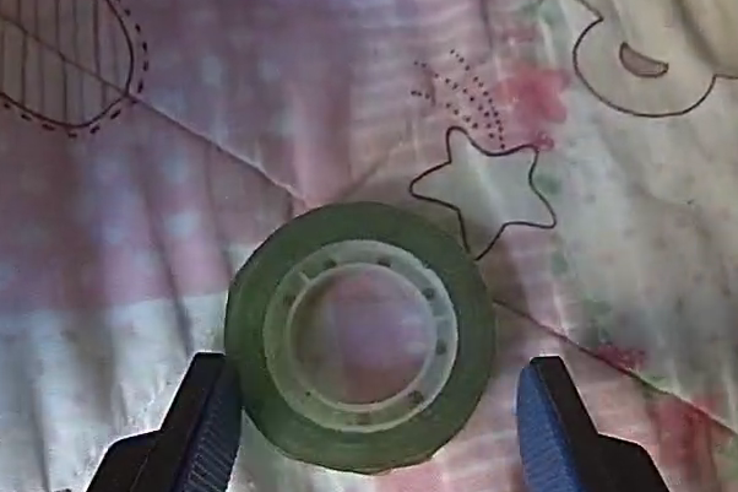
Width-wise, the green tape roll comes in at 1.9 inches.
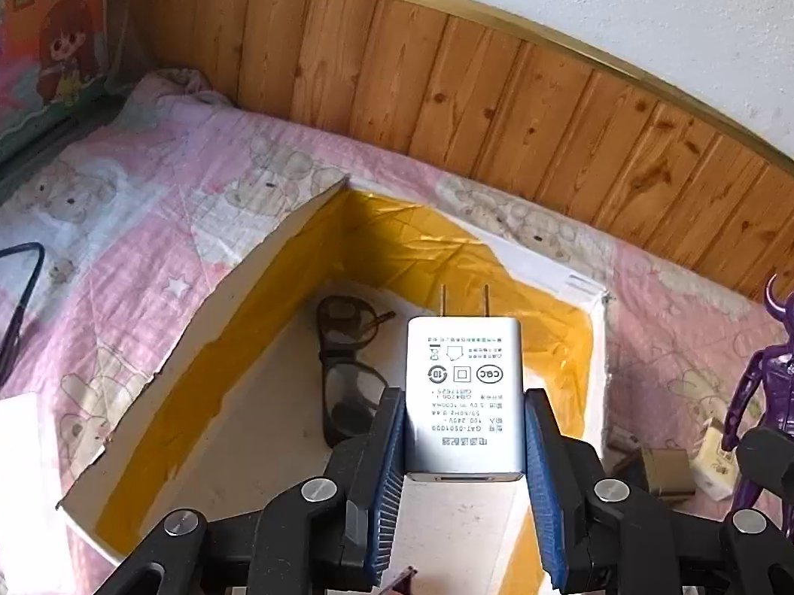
Width-wise, the smooth white wall charger comes in at 1.1 inches.
